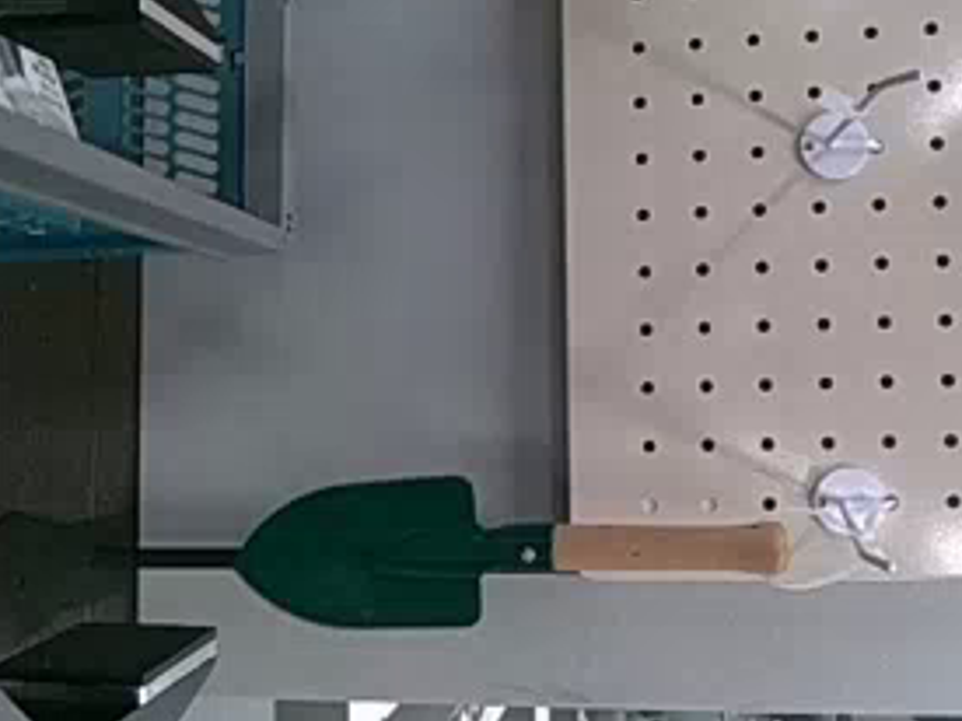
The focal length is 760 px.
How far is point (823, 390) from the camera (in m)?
0.37
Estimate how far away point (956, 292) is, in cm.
36.5
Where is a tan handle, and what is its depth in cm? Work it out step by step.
Location: (746, 547)
Edge pixels: (554, 549), (788, 549)
Size in pixels = 788 - 554 = 234 px
Real size: about 8.8 cm
Depth = focal length * real size / size in pixels = 760 * 8.8 / 234 = 28.6 cm
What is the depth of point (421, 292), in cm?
42.4
